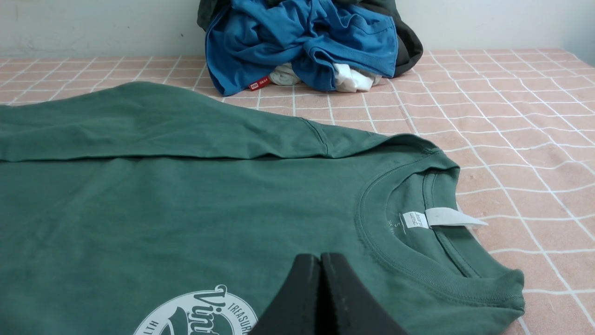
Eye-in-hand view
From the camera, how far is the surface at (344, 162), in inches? 17.6 inches
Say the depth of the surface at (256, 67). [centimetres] 59.8 centimetres
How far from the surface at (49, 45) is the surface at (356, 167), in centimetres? 62.5 centimetres
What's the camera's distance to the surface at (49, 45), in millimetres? 740 millimetres
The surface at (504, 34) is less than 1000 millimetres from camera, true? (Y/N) Y
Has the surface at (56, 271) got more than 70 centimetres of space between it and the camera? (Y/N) N
